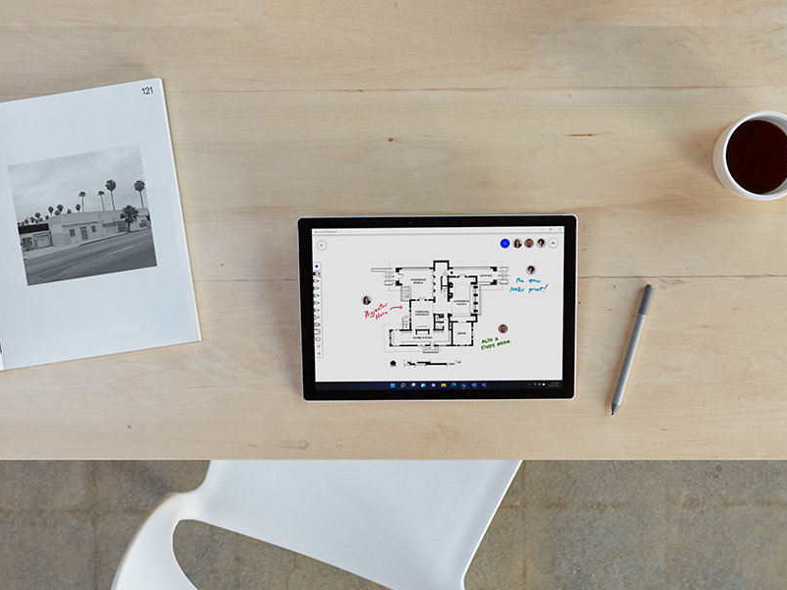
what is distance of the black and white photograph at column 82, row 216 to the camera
1054 mm

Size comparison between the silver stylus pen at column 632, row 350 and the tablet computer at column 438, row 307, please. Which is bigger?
the tablet computer

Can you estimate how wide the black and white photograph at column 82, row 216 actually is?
139 mm

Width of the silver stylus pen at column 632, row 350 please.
11 mm

